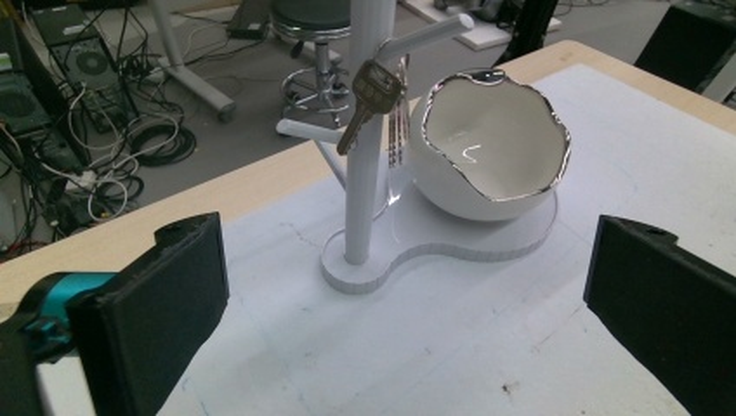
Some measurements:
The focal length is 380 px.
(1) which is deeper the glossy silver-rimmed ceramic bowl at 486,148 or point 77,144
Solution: point 77,144
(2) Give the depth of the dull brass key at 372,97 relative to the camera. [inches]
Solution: 7.2 inches
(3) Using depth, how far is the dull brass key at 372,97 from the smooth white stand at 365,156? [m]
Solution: 0.048 meters
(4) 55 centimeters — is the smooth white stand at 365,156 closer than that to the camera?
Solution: yes
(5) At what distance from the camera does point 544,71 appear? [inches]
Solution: 23.8 inches
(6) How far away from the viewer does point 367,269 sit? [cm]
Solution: 30.6 centimeters
